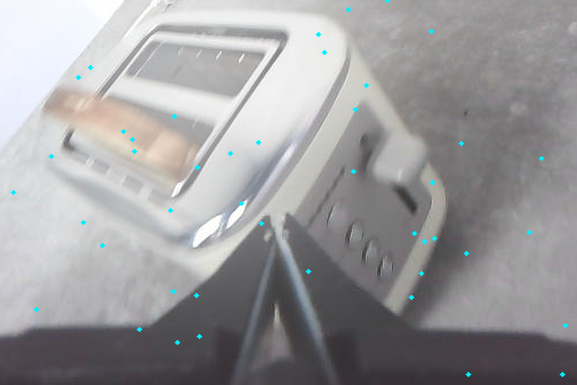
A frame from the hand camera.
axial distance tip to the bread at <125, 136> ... 16.0 cm
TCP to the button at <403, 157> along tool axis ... 13.0 cm
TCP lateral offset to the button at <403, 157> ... 6.2 cm to the right
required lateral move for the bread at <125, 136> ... left
